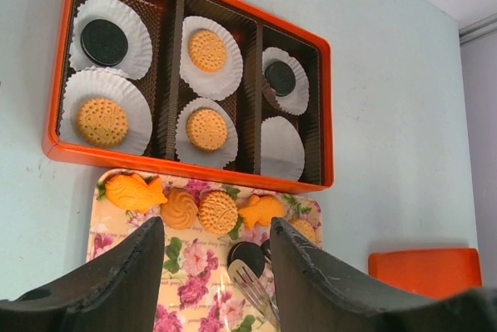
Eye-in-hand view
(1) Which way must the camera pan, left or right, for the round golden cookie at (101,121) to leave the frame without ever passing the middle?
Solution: right
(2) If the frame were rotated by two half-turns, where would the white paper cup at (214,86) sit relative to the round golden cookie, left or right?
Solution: right
